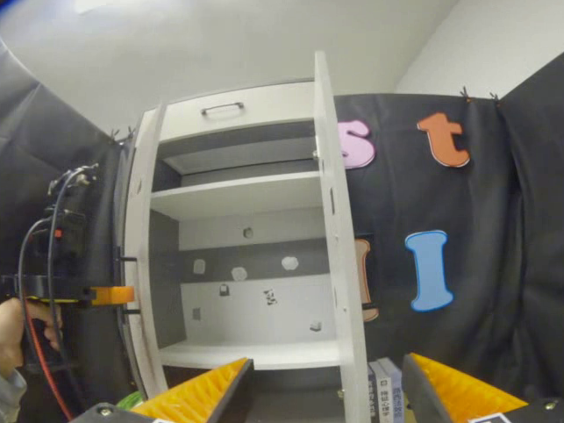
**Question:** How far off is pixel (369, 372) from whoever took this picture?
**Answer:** 21.1 inches

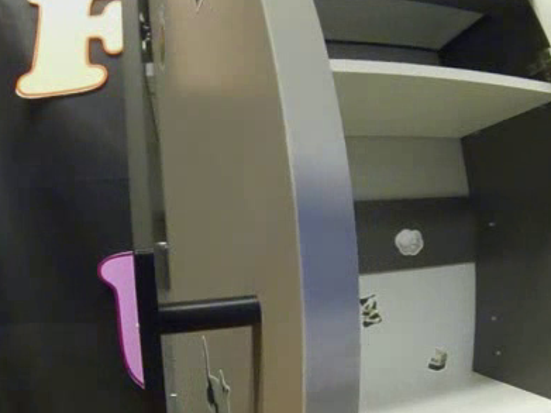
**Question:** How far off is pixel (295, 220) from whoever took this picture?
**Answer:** 4.6 inches

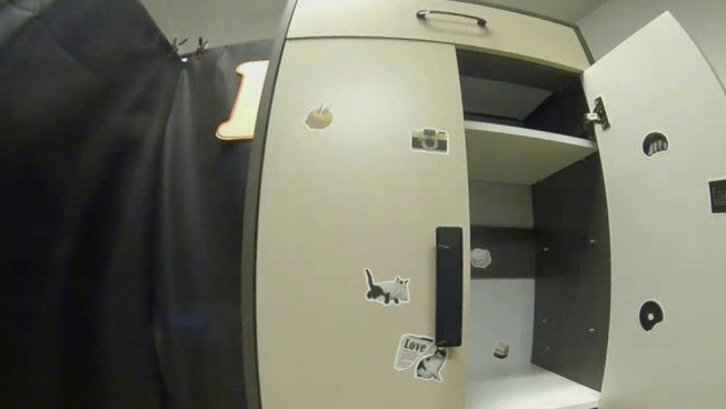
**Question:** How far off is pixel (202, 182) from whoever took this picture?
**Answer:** 34.3 inches

